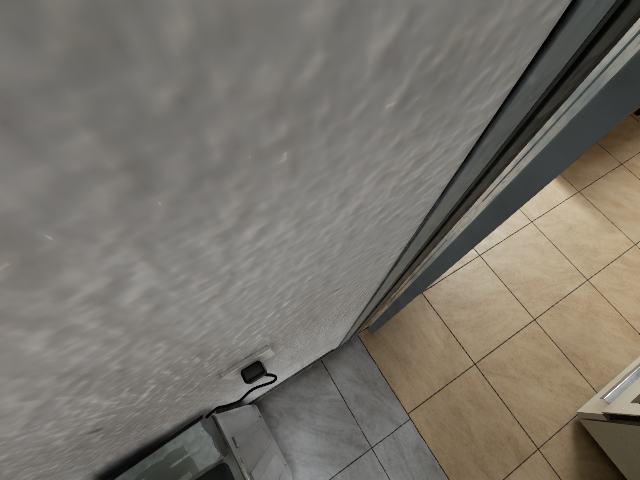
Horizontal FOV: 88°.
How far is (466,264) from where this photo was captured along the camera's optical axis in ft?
6.036

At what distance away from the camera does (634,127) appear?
2294 mm

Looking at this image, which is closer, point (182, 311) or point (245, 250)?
point (245, 250)

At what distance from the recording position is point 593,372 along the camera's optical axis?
162.3 cm

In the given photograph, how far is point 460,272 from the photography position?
1818 mm

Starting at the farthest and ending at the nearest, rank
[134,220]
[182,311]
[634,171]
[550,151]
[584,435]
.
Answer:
[634,171]
[584,435]
[550,151]
[182,311]
[134,220]

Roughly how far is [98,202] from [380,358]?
1.665m

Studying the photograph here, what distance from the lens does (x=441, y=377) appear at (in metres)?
1.594

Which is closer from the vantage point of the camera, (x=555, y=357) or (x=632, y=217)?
(x=555, y=357)

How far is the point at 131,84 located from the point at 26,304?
0.110m

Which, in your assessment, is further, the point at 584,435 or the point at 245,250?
the point at 584,435

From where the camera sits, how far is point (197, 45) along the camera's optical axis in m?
0.089

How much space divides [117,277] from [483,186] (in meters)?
0.391

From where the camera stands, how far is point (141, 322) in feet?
0.688

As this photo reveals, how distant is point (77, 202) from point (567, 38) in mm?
269

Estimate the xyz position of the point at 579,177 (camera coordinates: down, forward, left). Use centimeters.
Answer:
(-40.0, 210.5, -166.0)

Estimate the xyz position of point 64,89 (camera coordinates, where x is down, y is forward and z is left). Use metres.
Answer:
(-0.037, 0.080, 0.062)

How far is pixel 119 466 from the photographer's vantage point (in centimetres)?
78.0

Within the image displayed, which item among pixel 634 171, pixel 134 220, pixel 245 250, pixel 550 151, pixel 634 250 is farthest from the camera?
pixel 634 171

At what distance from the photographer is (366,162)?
0.648ft

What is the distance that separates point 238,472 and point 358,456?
0.869 meters

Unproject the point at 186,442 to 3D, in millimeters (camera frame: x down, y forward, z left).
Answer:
(454, 738, 299)

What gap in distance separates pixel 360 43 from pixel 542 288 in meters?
2.085
